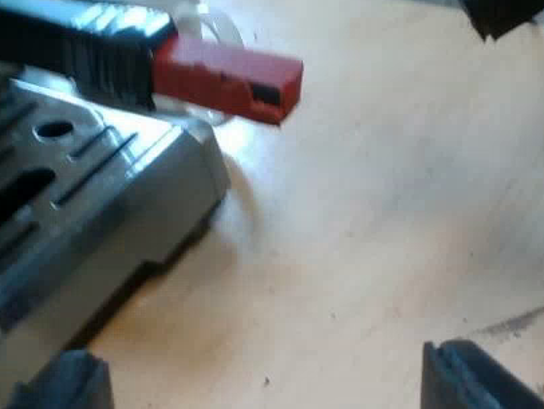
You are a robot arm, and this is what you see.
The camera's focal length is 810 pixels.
[request] In this image, which is closer: the spot at 332,86 or the spot at 401,187?
1: the spot at 401,187
2: the spot at 332,86
[reply] 1
[request] Is it the case that the spot at 101,115 is closer to the camera than the spot at 54,213?
1: No
2: Yes
[reply] 1
[request] The spot at 472,307: less than 20cm from camera?
1: No
2: Yes
[reply] 1
[request] What's the depth of the spot at 184,145 in this frame?
1: 63.6cm
2: 39.6cm
[reply] 2
[request] How far back from the lens is the spot at 134,177?
1: 37.1cm
2: 21.9cm
3: 62.8cm
[reply] 1
